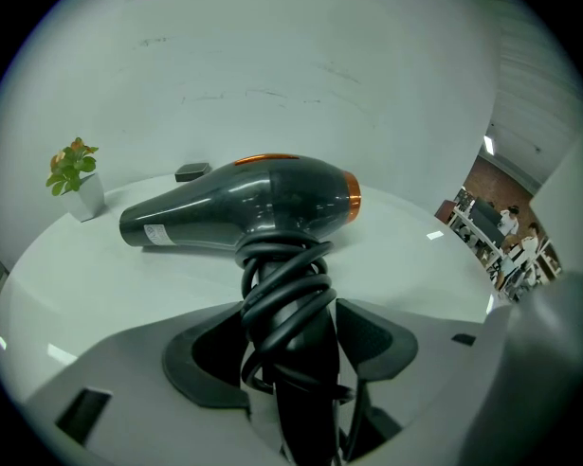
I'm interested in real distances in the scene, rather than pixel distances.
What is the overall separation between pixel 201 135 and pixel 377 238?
0.403m

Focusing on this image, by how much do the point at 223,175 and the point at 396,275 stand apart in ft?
0.748

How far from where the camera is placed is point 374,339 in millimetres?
61

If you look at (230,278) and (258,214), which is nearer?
(258,214)

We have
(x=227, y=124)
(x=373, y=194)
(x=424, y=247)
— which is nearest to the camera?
(x=424, y=247)

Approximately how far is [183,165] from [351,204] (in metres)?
0.366

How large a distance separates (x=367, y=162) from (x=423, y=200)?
593 millimetres

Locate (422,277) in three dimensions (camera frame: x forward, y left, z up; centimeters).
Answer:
(15.8, -18.9, -6.5)

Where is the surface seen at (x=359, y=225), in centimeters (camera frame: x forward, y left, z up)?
(22.6, -11.4, 1.2)

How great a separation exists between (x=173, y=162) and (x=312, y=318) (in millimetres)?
403

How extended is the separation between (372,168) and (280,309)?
0.534m

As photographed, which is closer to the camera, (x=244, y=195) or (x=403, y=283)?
(x=244, y=195)

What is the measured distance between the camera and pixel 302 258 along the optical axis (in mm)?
94

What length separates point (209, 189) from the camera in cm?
11.2

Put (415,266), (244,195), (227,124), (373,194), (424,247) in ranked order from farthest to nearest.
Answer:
(373,194) > (227,124) > (424,247) > (415,266) > (244,195)

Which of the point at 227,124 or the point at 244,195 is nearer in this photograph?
the point at 244,195

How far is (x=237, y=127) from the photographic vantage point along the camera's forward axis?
263 mm

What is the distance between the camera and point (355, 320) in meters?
0.078

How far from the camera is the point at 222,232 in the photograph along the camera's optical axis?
11.6 cm

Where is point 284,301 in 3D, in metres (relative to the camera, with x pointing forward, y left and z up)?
(0.082, 0.004, -0.042)

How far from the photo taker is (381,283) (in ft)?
0.480

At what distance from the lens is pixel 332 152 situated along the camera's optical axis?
1.202 feet

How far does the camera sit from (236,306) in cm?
9.1
